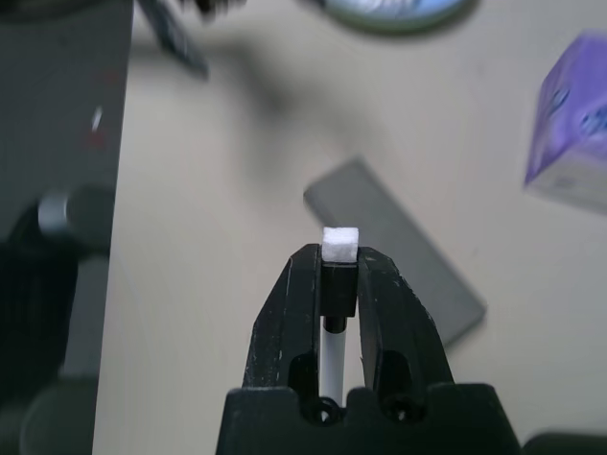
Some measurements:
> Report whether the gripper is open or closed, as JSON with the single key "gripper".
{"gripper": "closed"}
> Distance, the spot at [430, 148] to the spot at [340, 245]? Round it.
Approx. 25 cm.
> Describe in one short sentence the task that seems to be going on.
The gripper seems to be handling a small black-and-white object above a pale table.
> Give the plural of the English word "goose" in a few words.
Geese
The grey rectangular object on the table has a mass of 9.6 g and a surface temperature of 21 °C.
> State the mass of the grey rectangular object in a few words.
9.6 g
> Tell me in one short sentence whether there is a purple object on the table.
Yes, there is a purple box-like object on the table.
> From this vantage point, how far off is the spot at [340, 245]? Round it.
Approx. 12 cm.
